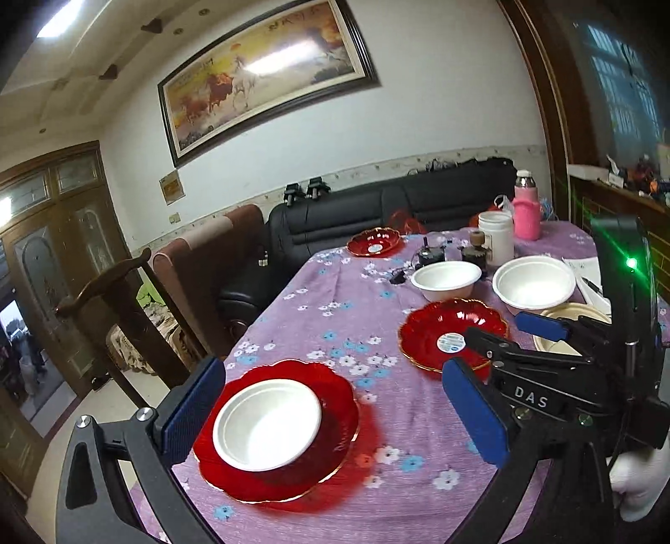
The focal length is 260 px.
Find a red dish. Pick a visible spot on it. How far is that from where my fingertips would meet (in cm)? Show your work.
Where the fingertips would meet: at (333, 349), depth ≈ 13.1 cm
Red dish: at (373, 242), depth ≈ 79.8 cm
Ahead = object depth - fingertip depth = 79.8 - 13.1 = 66.7 cm
Right of the fingertips ≈ 12.3 cm
Down from the fingertips ≈ -15.8 cm
Distance = √(ahead² + right² + down²) = √(66.7² + 12.3² + (-15.8)²) = 69.6 cm
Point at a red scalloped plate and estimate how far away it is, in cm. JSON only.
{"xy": [289, 482], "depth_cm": 20.6}
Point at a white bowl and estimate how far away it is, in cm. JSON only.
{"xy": [268, 424], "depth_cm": 28.8}
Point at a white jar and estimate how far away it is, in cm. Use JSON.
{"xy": [496, 225], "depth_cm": 45.5}
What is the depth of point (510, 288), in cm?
37.7
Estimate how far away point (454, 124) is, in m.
1.390
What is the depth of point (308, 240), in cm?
170.2
